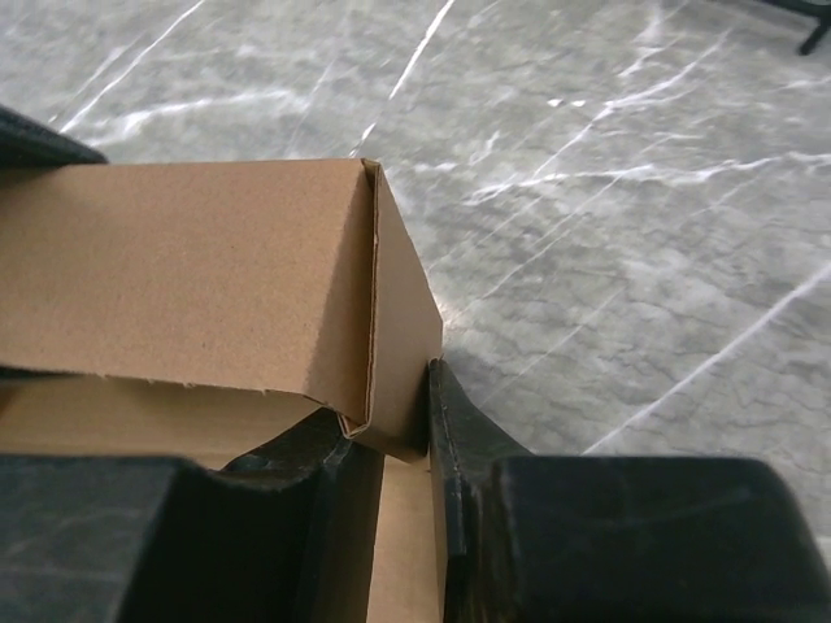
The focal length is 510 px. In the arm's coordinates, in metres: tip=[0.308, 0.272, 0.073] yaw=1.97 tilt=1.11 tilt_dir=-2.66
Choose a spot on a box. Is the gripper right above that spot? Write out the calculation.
Box: at (200, 304)
Going straight down, the gripper lands at: (406, 371)
Error right in the image ≈ -0.021 m
Error up in the image ≈ 0.004 m
Image right, in the arm's axes = (cos(yaw), sin(yaw)) = (cos(1.97), sin(1.97)) = (-0.389, 0.921)
Image up, in the arm's axes = (-sin(yaw), cos(yaw)) = (-0.921, -0.389)
Move = error right · image right + error up · image up = -0.021 · (-0.389, 0.921) + 0.004 · (-0.921, -0.389) = (0.004, -0.021) m
New position = tip + move = (0.308, 0.272) + (0.004, -0.021) = (0.312, 0.251) m
Distance to move = √(0.004² + (-0.021)²) = 0.021 m
Lined up (within 0.02 m)? 0.021 ≥ 0.02, so no
